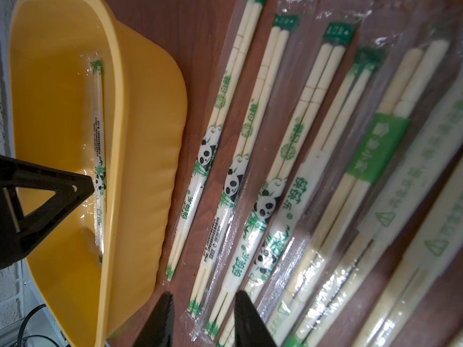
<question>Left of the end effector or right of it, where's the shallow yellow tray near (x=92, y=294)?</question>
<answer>left</answer>
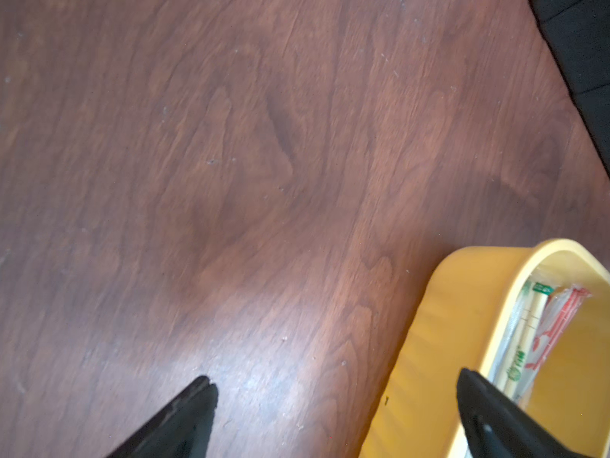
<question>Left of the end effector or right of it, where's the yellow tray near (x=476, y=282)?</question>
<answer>right</answer>
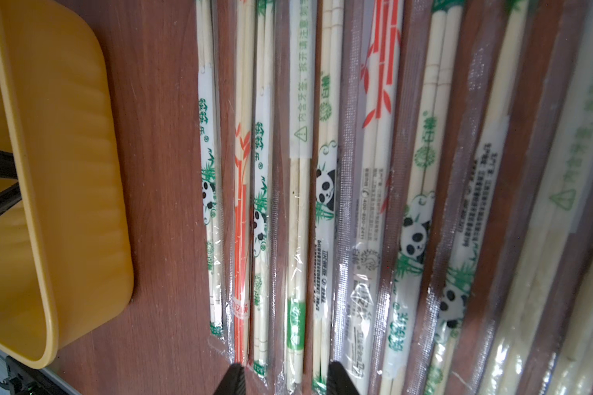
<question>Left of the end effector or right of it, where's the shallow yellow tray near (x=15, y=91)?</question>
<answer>left</answer>
